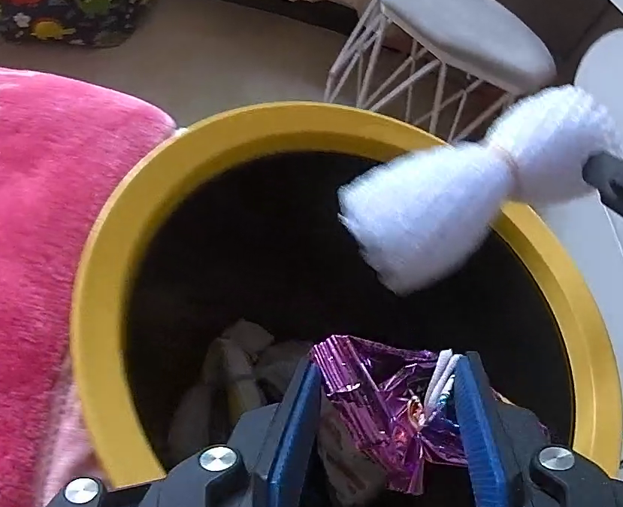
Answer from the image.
depth of the point at <68, 463> - 6 inches
distance camera to the point at <575, 227> - 23 inches
range delta the point at <493, 250> minus the point at <92, 334> - 5 inches
estimated depth of the point at <313, 83> - 46 inches
measured depth of the point at <68, 50> - 38 inches
depth reading for the point at <282, 324> - 15 inches
